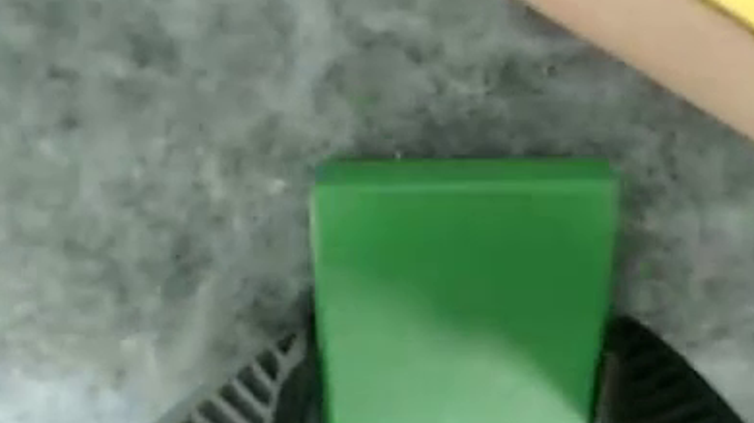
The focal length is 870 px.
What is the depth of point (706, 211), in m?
0.114
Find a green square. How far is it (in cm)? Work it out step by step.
Location: (463, 271)
Edges: (316, 298), (608, 298)
Apparent size = 608 − 316 = 292 px
True size ≈ 3.6 cm
Depth = focal length × true size / apparent size = 870 × 3.6 / 292 = 10.7 cm
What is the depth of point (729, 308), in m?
0.121
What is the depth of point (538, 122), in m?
0.107
